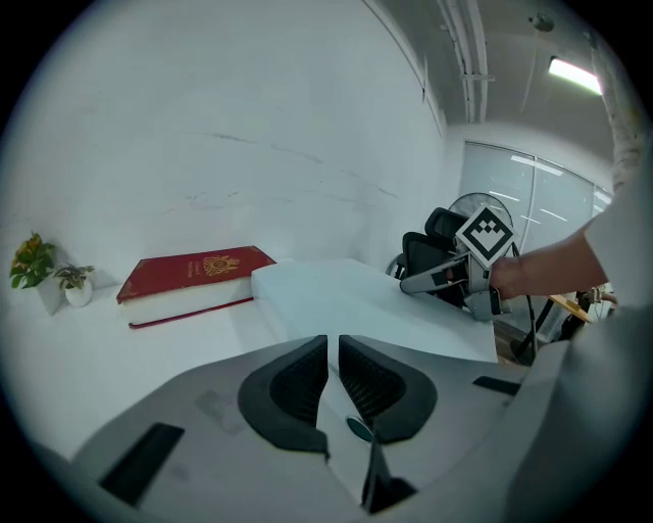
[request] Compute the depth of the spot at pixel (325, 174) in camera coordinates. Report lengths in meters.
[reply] 0.48 meters
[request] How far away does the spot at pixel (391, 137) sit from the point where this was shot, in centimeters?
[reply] 66 centimeters
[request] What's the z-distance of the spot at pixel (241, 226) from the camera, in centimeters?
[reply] 35 centimeters
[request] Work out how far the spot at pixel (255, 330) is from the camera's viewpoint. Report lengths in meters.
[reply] 0.20 meters
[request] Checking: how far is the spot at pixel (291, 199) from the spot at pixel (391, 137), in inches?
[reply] 27 inches
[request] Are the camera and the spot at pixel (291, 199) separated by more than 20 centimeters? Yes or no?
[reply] Yes
